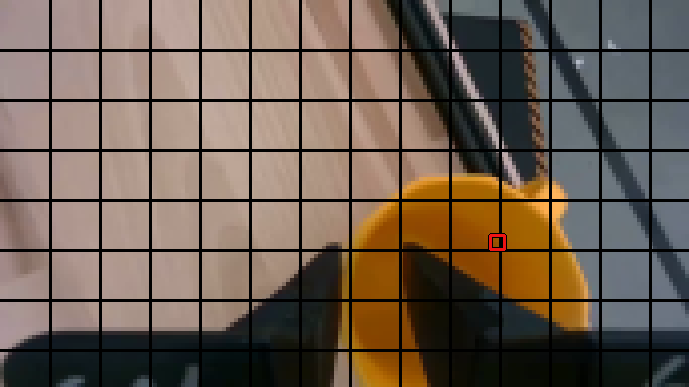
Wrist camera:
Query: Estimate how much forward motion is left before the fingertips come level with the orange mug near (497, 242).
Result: 31 mm
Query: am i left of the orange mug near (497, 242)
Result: Yes
